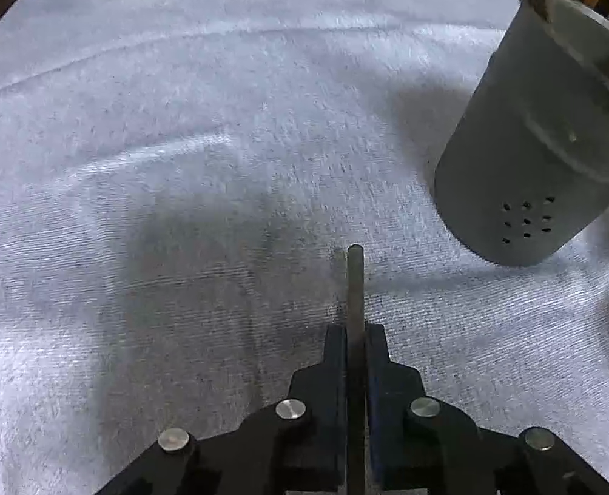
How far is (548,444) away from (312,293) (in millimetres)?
100

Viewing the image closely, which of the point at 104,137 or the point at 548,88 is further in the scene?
the point at 104,137

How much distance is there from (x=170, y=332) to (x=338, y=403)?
3.01 inches

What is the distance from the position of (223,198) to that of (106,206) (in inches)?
2.22

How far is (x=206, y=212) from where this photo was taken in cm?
15.6

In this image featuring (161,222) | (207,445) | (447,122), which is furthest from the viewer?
(447,122)

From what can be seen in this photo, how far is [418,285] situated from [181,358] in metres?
0.097

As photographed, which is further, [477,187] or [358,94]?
[358,94]

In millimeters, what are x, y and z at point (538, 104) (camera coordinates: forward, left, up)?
(95, -73, 46)

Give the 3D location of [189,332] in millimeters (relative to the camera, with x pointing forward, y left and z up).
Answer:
(132, 43, -31)

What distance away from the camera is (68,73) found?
0.643 feet

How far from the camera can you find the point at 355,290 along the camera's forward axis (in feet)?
0.457

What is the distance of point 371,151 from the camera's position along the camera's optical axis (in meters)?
0.178

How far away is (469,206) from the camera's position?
0.468 ft

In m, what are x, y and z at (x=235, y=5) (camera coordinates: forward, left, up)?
(0.241, 0.059, 0.186)

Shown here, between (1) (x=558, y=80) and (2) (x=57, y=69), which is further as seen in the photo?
(2) (x=57, y=69)

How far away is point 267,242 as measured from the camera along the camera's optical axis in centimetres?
15.1

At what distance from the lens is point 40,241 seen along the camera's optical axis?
0.142 meters

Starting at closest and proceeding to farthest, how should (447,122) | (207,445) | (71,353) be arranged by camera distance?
(207,445) < (71,353) < (447,122)

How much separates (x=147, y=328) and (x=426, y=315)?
0.109 metres

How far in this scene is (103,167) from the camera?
163mm

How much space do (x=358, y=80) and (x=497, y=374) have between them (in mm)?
175

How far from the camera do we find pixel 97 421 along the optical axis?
11.3cm
